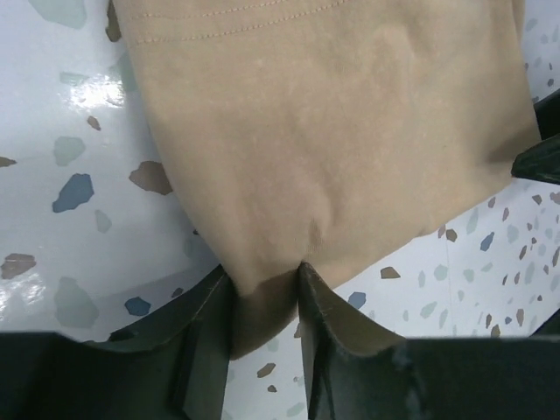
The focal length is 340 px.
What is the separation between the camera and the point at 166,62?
0.376ft

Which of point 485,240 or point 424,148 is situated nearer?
point 424,148

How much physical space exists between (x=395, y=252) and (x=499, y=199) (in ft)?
0.38

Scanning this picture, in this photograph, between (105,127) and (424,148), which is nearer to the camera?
(105,127)

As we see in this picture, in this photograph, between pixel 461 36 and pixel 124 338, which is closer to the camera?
pixel 124 338

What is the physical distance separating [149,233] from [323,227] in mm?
73

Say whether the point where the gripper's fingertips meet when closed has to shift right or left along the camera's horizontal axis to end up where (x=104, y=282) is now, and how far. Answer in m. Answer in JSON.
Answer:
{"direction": "left", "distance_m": 0.059}

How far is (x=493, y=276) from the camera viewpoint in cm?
27.1

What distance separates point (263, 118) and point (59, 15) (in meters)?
0.07

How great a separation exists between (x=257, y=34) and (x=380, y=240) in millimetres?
110

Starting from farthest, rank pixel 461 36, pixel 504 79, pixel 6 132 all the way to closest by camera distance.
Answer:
1. pixel 504 79
2. pixel 461 36
3. pixel 6 132

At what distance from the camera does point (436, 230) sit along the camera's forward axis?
224 mm

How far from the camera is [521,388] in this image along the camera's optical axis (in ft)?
0.10

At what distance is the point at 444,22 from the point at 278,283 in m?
0.16

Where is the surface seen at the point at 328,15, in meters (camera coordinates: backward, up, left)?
(-0.142, 0.083, -0.018)

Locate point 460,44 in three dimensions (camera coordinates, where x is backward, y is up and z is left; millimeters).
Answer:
(-188, 94, -98)

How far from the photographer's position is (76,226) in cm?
11.9

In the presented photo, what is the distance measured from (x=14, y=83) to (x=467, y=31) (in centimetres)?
21.3

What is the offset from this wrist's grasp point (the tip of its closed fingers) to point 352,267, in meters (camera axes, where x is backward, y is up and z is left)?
(-0.023, -0.003, -0.042)

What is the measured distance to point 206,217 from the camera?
0.412 ft

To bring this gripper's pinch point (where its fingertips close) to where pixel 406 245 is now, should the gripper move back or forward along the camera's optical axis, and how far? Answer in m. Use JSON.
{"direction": "forward", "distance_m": 0.062}

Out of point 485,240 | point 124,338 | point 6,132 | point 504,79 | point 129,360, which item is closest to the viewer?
point 129,360

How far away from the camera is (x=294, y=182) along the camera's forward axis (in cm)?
14.3

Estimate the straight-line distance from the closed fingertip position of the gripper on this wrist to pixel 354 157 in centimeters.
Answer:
6.5

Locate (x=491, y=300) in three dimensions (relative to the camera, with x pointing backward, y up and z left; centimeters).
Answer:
(-27.5, -7.1, -16.7)

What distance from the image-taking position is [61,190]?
0.12 metres

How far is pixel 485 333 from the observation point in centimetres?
27.7
